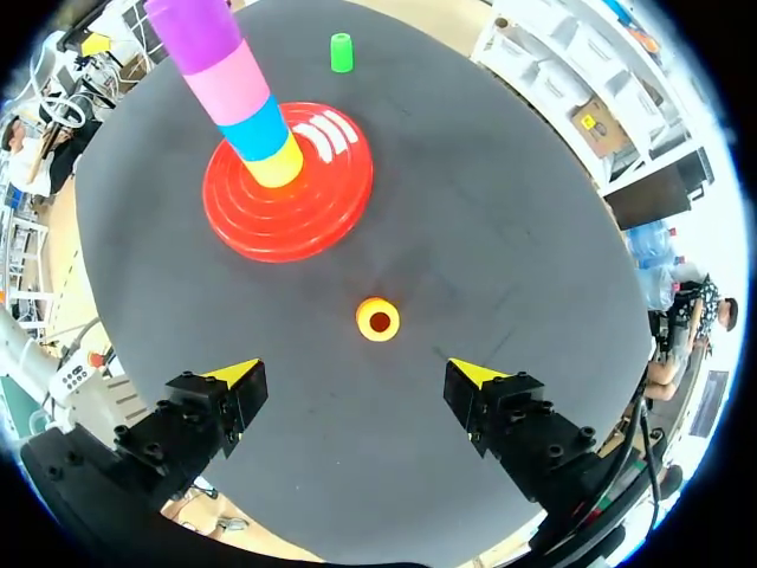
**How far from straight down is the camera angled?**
5 degrees

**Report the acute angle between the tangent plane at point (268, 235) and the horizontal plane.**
5 degrees

